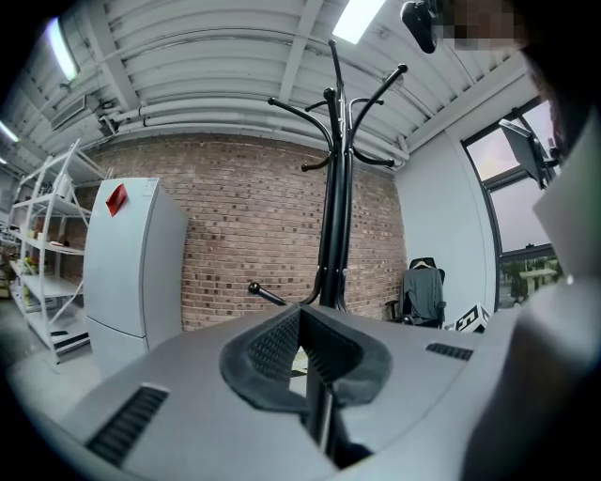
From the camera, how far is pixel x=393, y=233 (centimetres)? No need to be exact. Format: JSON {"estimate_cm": 179}
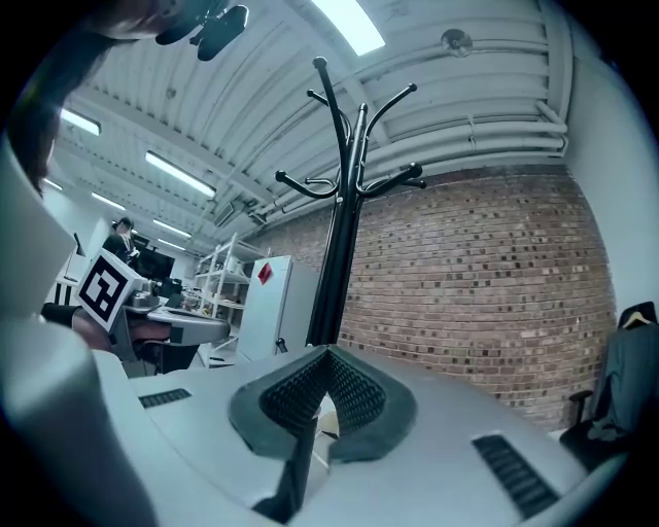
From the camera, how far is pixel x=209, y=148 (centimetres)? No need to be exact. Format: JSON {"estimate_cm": 142}
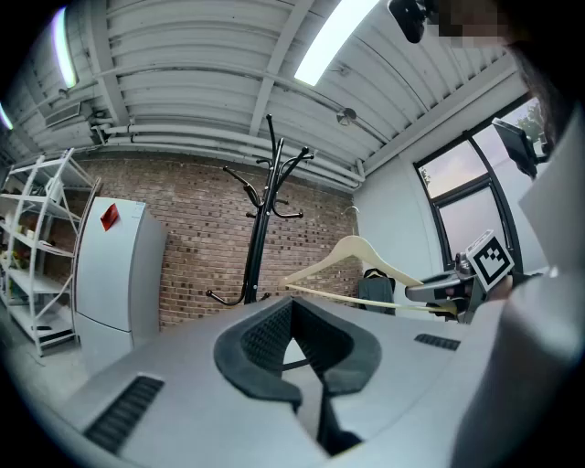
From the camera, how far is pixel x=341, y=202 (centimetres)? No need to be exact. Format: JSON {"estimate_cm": 229}
